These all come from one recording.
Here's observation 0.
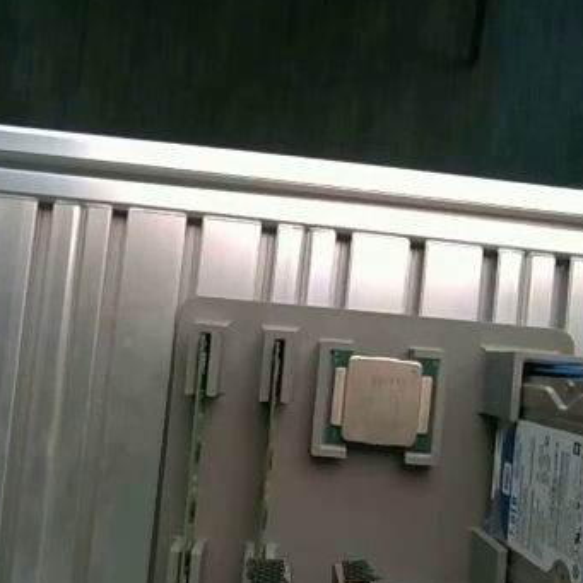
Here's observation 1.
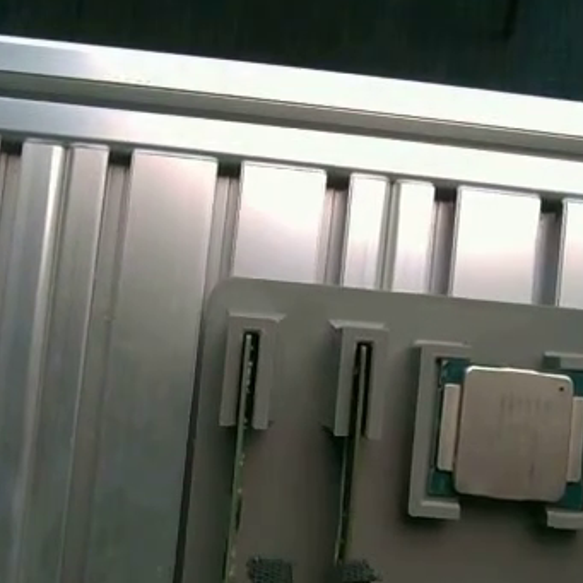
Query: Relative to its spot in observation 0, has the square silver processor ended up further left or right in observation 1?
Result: right
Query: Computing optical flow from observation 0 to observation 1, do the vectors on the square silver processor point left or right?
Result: right
